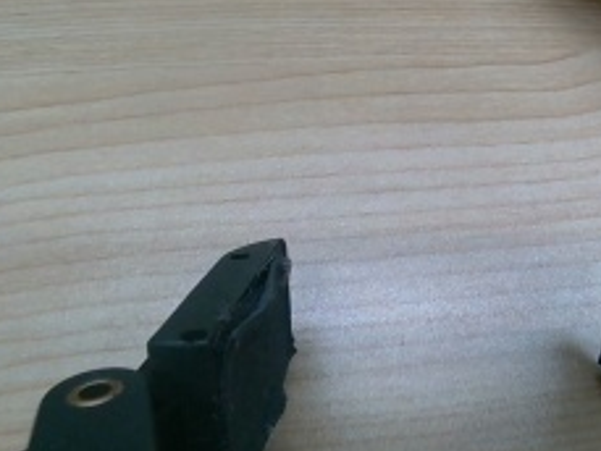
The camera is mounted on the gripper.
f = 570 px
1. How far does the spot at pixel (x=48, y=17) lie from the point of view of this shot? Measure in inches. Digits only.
6.7
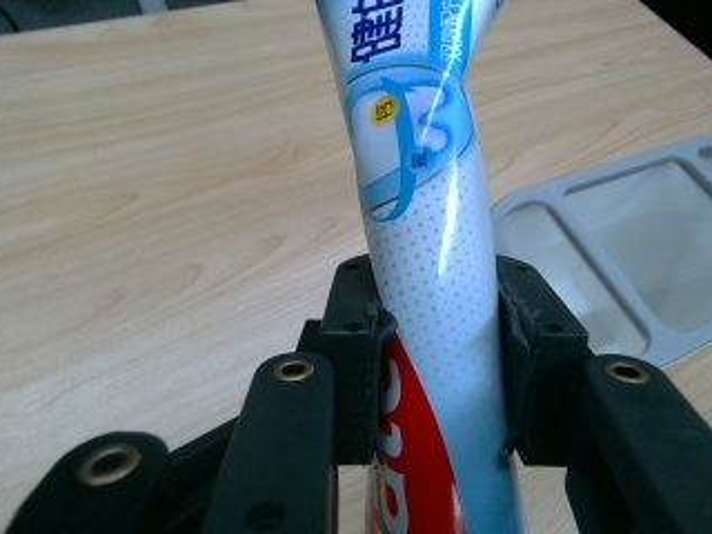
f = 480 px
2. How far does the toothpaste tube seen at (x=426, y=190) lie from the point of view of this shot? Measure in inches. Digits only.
3.3
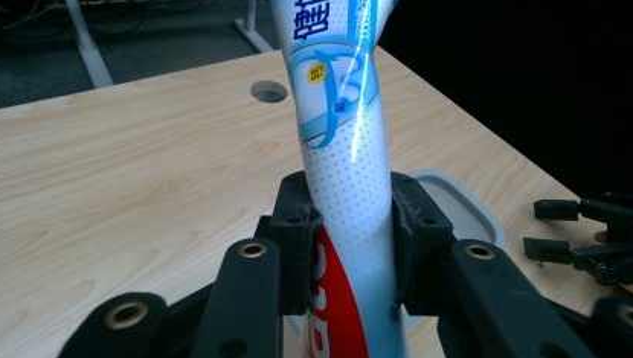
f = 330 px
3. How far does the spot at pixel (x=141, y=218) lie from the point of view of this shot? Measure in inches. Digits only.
11.7
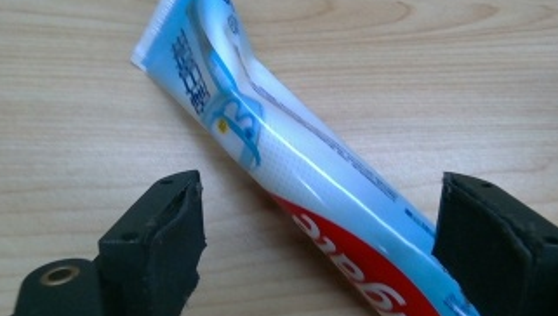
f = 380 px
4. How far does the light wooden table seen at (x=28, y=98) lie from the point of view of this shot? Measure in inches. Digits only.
6.5
